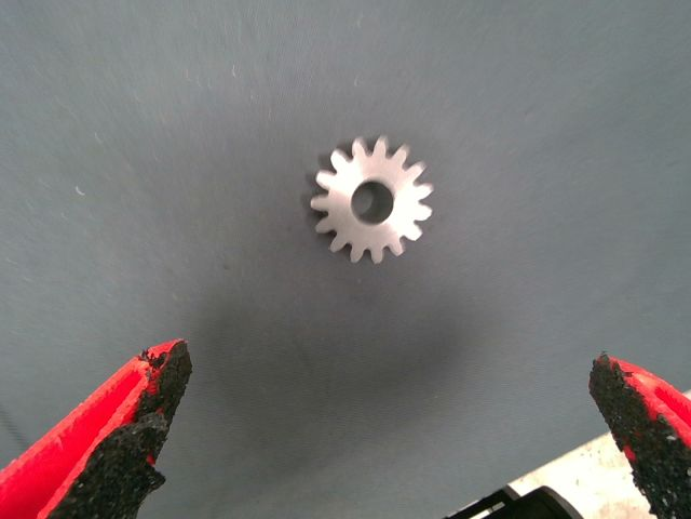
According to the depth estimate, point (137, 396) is 0.076 meters from the camera.
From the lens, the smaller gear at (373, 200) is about 0.159 meters away.
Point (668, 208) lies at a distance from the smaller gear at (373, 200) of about 0.165 meters.
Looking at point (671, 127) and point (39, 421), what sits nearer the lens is point (39, 421).
